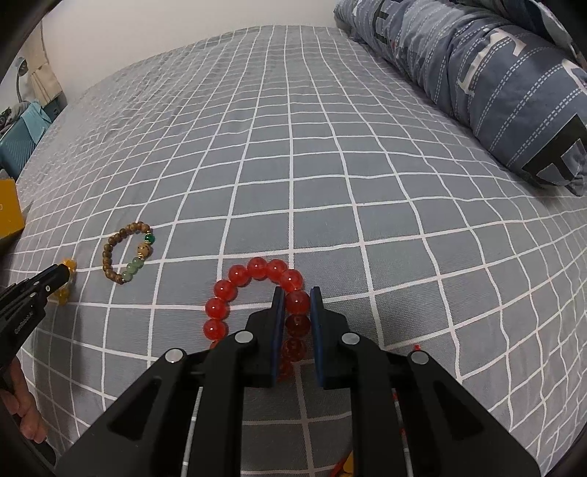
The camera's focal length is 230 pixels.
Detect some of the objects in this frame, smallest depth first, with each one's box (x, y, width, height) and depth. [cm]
1. red bead bracelet: [203, 257, 107, 124], 11.8 cm
2. brown wooden bead bracelet: [102, 221, 53, 63], 14.8 cm

